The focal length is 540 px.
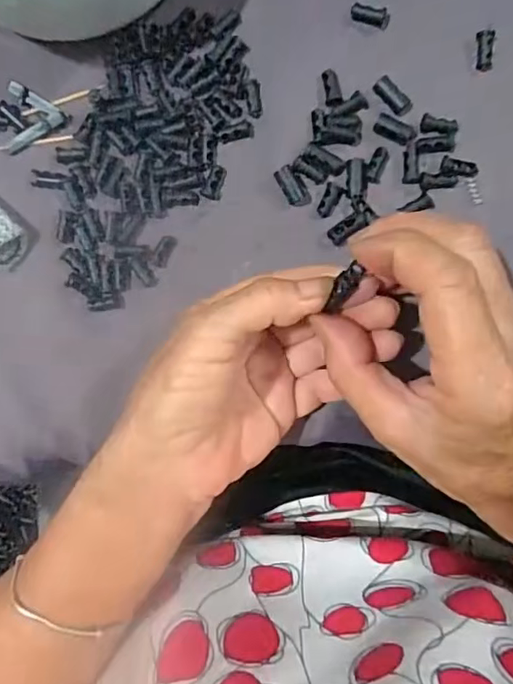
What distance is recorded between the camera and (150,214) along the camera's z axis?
0.909 ft

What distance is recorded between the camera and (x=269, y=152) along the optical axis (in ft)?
0.896

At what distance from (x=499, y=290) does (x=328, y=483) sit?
0.203m

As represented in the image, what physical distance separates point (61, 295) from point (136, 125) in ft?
0.313

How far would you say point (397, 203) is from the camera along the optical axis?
27.0cm

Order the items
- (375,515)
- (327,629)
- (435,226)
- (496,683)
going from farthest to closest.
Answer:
(375,515) > (327,629) > (496,683) > (435,226)

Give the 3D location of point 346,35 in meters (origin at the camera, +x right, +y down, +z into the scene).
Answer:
(0.044, -0.152, 0.267)

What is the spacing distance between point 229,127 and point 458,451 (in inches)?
7.30

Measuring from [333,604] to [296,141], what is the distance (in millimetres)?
232

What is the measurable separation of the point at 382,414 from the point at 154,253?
14.2cm

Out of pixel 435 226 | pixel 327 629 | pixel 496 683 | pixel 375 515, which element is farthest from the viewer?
pixel 375 515

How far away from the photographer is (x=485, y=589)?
268 millimetres

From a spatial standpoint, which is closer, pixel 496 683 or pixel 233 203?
pixel 496 683

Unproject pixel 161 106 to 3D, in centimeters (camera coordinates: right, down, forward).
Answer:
(-4.8, -12.0, 27.1)

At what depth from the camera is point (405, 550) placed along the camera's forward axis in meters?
0.300

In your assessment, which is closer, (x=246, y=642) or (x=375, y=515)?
(x=246, y=642)

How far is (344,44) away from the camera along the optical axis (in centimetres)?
26.7

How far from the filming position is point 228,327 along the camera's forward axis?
207mm

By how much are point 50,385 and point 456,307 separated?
0.674 feet

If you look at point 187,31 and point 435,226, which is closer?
point 435,226

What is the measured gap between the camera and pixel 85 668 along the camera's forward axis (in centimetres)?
26.7

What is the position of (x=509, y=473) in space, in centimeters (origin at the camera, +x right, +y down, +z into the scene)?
(9.6, 5.0, 20.9)

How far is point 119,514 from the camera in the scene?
22.1cm
